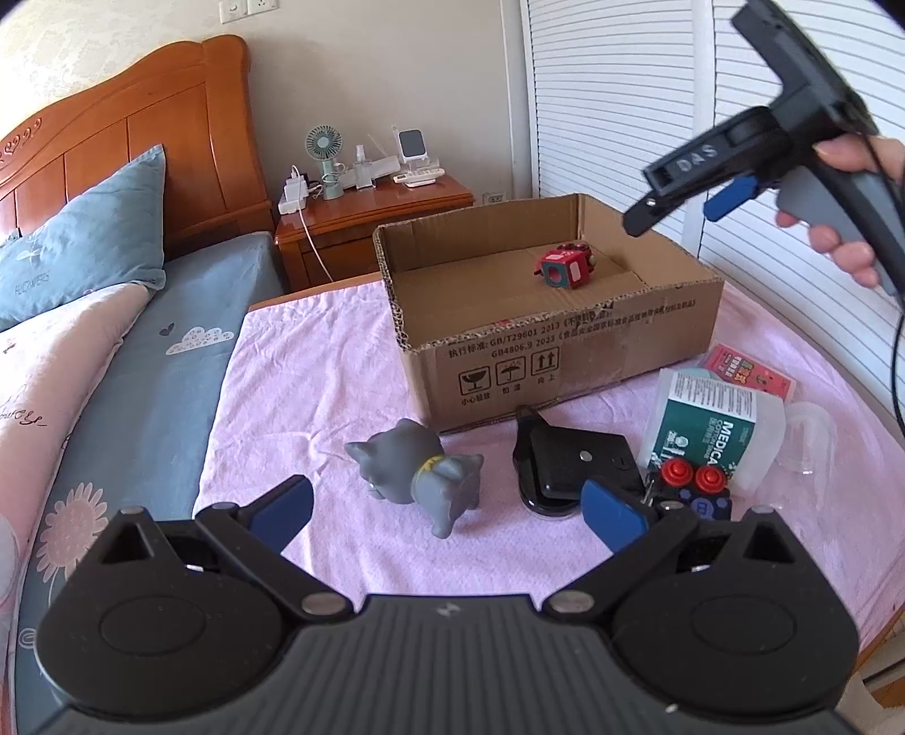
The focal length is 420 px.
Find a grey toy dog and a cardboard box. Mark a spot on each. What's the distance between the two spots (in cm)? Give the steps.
Grey toy dog: pixel (403, 463), depth ≈ 22.6 cm
Cardboard box: pixel (488, 340), depth ≈ 24.4 cm
Gap across the image ≈ 8.3 cm
Depth gap = 24.4 - 22.6 = 1.8 cm
Straight-line distance = √(gap across the image² + depth gap²) = √(8.3² + 1.8²) = 8.5 cm
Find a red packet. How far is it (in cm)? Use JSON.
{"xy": [733, 366], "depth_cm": 28.9}
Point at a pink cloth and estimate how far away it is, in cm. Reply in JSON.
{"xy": [315, 379], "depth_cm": 35.3}
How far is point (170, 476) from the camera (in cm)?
38.7
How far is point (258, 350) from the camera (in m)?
0.400
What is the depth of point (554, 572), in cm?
20.4
